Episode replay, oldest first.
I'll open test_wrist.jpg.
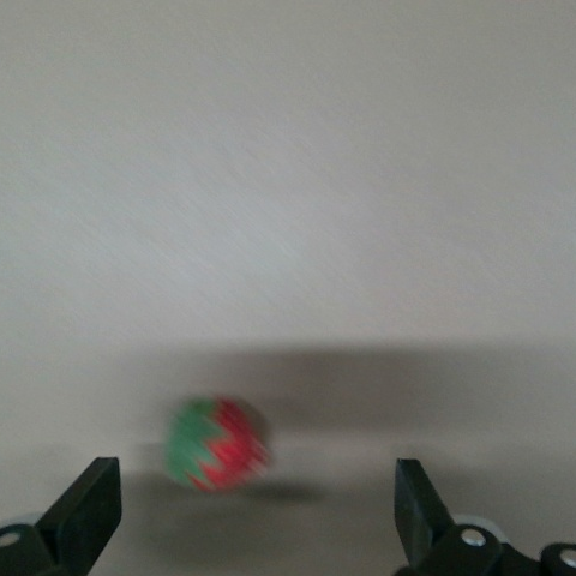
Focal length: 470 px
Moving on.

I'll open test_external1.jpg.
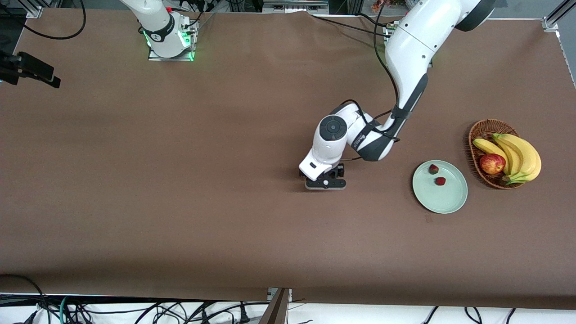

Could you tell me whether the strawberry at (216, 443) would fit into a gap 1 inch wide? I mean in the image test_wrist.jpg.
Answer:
No.
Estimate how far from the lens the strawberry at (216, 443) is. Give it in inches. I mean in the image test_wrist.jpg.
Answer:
About 6.3 inches.
